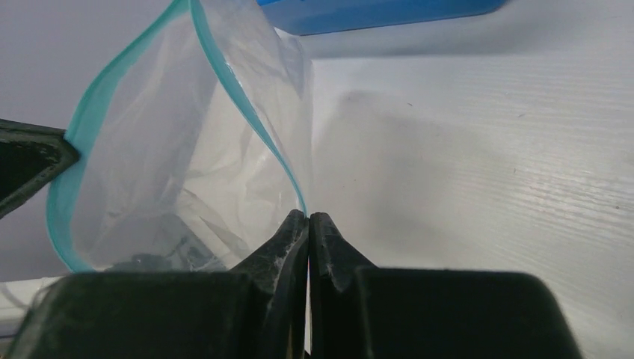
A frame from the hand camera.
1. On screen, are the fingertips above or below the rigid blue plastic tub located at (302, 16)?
Below.
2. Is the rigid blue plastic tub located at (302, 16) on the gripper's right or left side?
Left.
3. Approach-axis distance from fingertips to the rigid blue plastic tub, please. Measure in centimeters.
35.2 centimetres.
